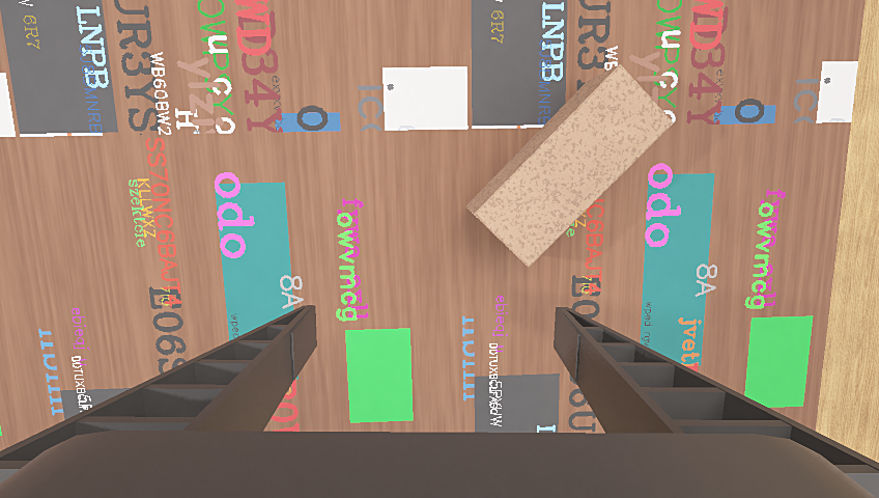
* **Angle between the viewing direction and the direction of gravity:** 10°
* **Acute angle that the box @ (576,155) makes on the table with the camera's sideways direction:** 46°
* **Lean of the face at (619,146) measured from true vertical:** 90°
